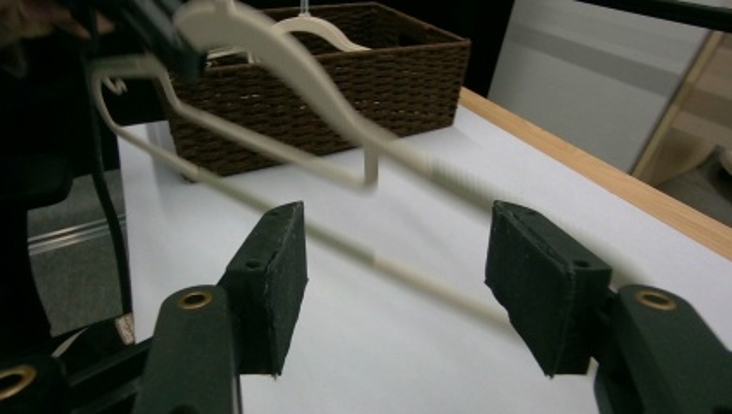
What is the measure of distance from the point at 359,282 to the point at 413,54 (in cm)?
28.8

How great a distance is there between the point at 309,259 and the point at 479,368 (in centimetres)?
16.4

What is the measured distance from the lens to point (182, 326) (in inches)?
2.40

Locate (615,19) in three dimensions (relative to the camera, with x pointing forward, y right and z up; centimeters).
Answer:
(124.7, 84.2, 63.2)

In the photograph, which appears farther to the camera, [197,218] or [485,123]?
[485,123]

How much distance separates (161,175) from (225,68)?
0.507 feet

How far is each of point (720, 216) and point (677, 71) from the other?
58.6 centimetres

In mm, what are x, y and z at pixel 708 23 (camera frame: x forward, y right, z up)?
(965, 888, 478)

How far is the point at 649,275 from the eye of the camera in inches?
13.09

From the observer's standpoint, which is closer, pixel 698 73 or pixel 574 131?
pixel 698 73

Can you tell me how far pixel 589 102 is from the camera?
1404mm

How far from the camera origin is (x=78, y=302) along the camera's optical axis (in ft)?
3.544

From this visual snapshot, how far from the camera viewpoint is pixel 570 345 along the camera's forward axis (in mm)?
75

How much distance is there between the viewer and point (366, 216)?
0.386 meters

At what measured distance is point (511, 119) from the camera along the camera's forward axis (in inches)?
23.87

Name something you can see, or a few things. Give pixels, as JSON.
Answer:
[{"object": "blurred hanger", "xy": [285, 56]}]

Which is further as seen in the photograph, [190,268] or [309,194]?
[309,194]

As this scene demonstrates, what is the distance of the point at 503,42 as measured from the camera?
1.511m
